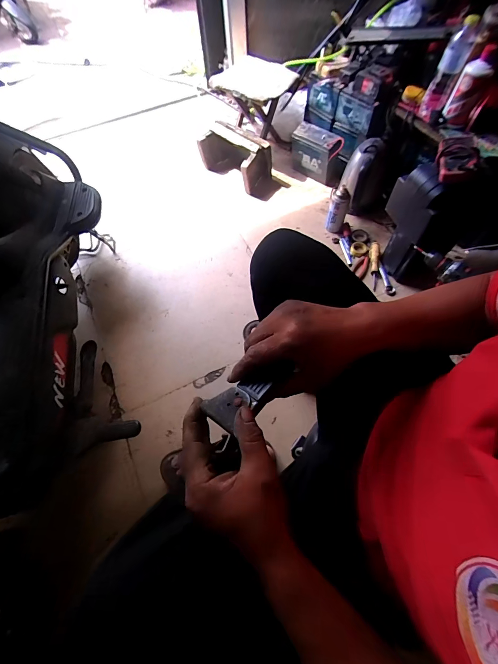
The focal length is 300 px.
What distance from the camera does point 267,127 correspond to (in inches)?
54.33

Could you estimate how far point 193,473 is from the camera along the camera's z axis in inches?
10.88

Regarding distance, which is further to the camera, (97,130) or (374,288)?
(97,130)

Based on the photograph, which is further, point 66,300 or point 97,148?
point 97,148

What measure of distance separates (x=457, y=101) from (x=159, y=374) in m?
1.245

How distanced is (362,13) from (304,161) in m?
0.613

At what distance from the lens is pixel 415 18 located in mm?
1088

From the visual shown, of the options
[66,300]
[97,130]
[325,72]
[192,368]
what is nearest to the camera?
[66,300]

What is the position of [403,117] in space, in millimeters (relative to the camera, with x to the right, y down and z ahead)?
(535, -739, 1050)

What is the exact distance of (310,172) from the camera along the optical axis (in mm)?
1314

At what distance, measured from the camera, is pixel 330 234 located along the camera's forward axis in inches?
45.97

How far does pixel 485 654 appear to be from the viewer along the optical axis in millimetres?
181

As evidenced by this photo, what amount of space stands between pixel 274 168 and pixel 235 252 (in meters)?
0.510

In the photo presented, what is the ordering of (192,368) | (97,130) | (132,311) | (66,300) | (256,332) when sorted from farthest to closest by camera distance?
(97,130), (132,311), (192,368), (66,300), (256,332)

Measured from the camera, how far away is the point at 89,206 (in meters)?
0.875

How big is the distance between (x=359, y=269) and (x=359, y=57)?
0.775m

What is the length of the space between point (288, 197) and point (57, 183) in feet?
2.763

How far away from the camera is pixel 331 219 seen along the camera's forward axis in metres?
1.131

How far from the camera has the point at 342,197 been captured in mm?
1049

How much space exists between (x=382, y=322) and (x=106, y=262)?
3.490ft

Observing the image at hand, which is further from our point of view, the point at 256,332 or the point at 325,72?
the point at 325,72

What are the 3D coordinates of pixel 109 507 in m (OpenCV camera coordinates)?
(-0.341, 0.431, 0.742)

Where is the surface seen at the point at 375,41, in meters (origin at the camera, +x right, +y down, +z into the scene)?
(0.449, -1.025, 1.081)
